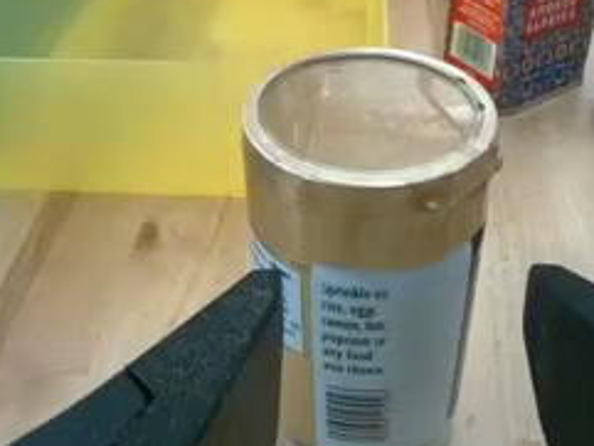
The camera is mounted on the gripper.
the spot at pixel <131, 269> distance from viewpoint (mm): 305
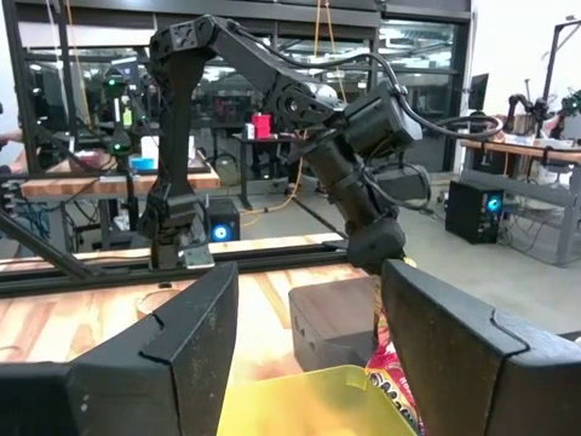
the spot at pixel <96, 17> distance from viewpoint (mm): 4282
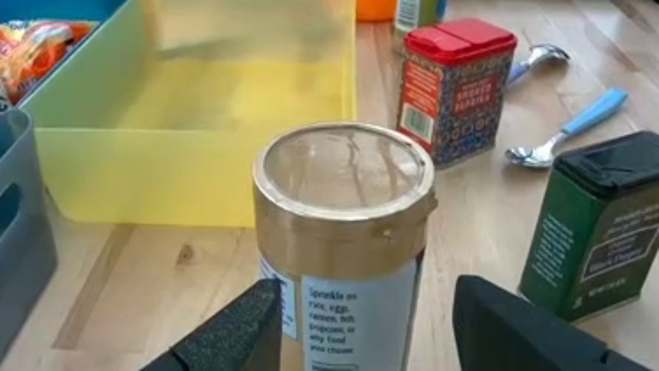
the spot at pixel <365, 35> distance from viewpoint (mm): 582
